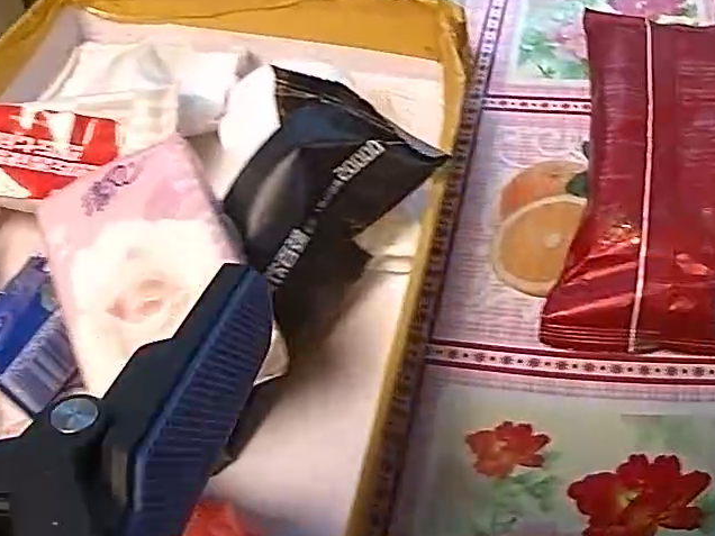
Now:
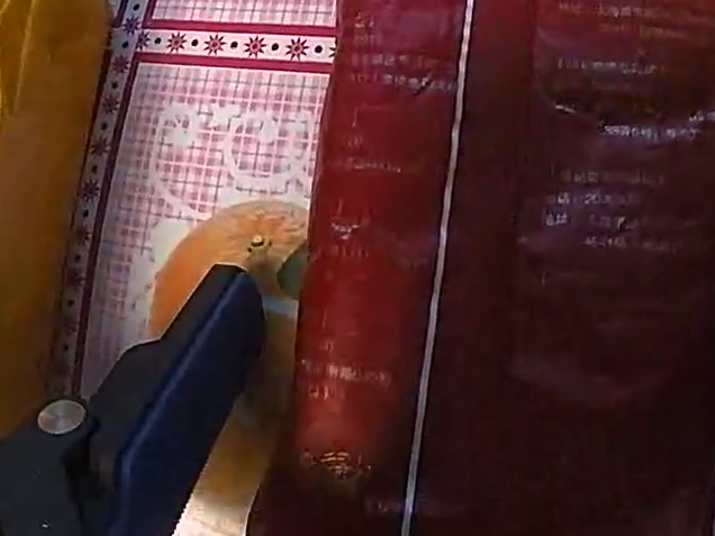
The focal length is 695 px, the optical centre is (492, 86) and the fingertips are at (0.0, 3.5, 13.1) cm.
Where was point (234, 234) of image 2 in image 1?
[544, 172]
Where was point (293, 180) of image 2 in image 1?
[570, 153]
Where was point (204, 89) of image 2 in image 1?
[520, 120]
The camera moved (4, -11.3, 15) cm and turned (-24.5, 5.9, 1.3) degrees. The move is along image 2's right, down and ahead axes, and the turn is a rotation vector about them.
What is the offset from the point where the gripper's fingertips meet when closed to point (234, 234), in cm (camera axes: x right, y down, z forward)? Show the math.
Same point in image 1: (544, 172)
Lens distortion: significant, but it mostly cancels in the depth
Without the rotation = (544, 172) rotated by (24.5, -5.9, -1.3) degrees = (470, -133)
Disparity in y = -133 - 234 = -367 px
Pixels from centre = -133 - 86 = -219 px
Depth = (focal length · move down - pixels from centre · move ahead) / disparity = (695 · (-11.3) - (-219) · 15) / (-367) = (-7853.5 - (-3285)) / (-367) = -4568.5 / (-367) = 12.4 cm
Right of the camera ≈ -5.0 cm
Down from the camera ≈ 2.8 cm
From the fingertips = (right, down, depth) - fingertips = (-5.0, 2.8, 12.4) - (0.0, 3.5, 13.1) = (-5.0, -0.7, -0.7) cm
Is that point where the fingertips would close? maybe
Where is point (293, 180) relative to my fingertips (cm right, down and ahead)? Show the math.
Same point in image 1: (570, 153)
Lens distortion: small
Without the rotation = (570, 153) rotated by (24.5, -5.9, -1.3) degrees = (497, -154)
Disparity in y = -154 - 180 = -334 px
Pixels from centre = -154 - 86 = -240 px
Depth = (focal length · move down - pixels from centre · move ahead) / disparity = (695 · (-11.3) - (-240) · 15) / (-334) = (-7853.5 - (-3600)) / (-334) = -4253.5 / (-334) = 12.7 cm
Right of the camera ≈ -3.8 cm
Down from the camera ≈ 1.8 cm
From the fingertips = (right, down, depth) - fingertips = (-3.8, 1.8, 12.7) - (0.0, 3.5, 13.1) = (-3.8, -1.7, -0.4) cm
Is that point where the fingertips would close? maybe
